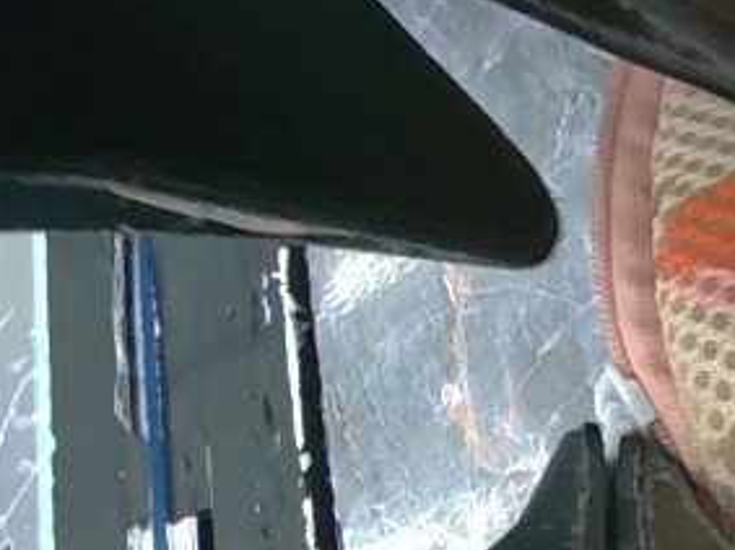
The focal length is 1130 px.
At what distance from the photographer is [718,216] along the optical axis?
0.397 feet

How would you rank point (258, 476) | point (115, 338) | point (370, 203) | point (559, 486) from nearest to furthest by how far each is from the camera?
point (559, 486)
point (370, 203)
point (258, 476)
point (115, 338)

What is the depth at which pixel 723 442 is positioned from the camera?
0.372 feet

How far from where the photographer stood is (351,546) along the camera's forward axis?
26.1cm

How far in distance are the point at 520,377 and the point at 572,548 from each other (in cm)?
13.4

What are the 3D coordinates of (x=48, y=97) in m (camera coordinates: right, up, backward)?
(-0.030, 0.017, -0.120)

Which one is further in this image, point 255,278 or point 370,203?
point 255,278

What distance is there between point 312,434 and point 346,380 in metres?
0.02

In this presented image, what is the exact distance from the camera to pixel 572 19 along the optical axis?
0.343 ft

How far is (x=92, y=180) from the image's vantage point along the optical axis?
0.397ft

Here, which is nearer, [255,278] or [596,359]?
[596,359]

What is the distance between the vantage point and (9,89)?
0.388 ft

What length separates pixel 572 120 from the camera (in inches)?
9.15

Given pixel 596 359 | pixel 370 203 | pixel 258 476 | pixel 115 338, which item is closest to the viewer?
pixel 370 203

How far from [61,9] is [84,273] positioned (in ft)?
0.84

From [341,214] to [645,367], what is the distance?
0.04 metres

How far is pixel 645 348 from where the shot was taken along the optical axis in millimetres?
125

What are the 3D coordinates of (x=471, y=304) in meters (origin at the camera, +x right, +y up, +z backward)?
(0.023, -0.007, -0.246)

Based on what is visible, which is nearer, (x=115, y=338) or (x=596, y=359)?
(x=596, y=359)

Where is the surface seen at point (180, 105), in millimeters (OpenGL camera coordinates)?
(-19, 18, -129)

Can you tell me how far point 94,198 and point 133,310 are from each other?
0.739ft

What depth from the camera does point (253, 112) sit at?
134 millimetres

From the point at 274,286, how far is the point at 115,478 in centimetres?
8.0
